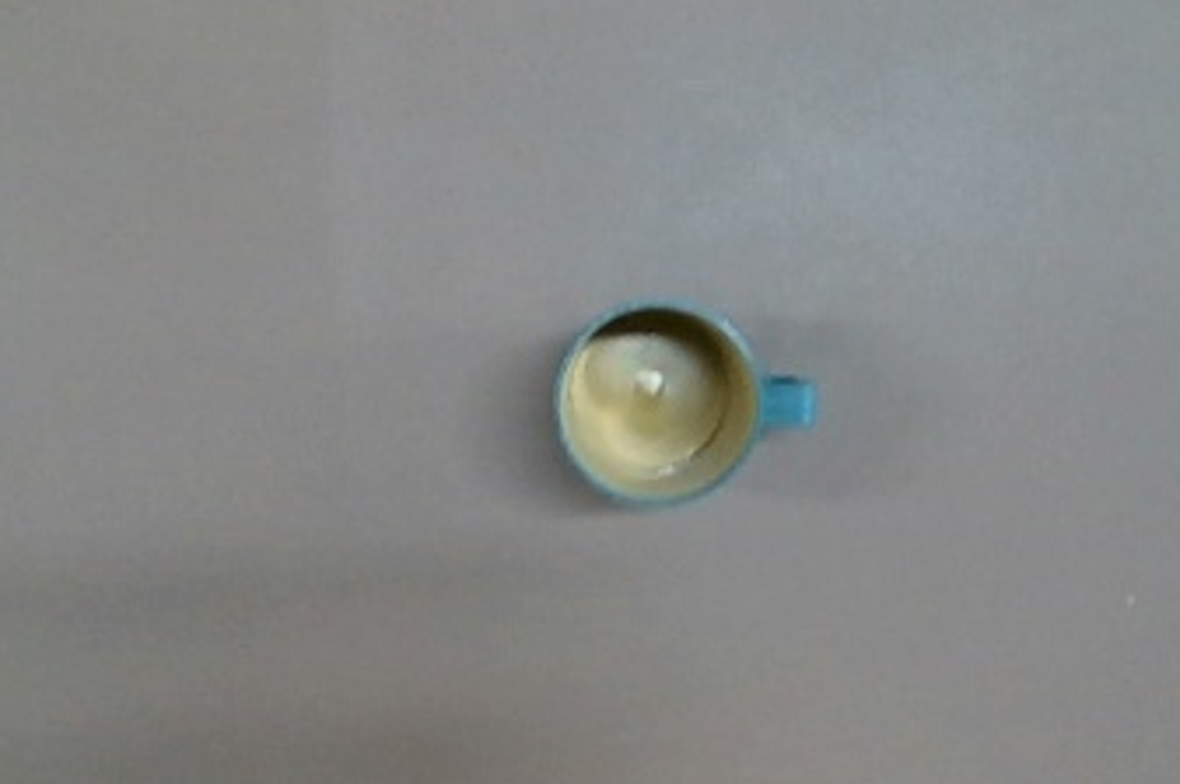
Query: For a person standing where the camera is and facing the same way, which hand, right or left, is farther from the handle @ x=789, y=397?
[1] left
[2] right
Result: 1
Query: Tapping the handle @ x=789, y=397 on its right edge sends it which way, away from the centre or toward the centre of the image?
[1] toward the centre
[2] away from the centre
Result: 1
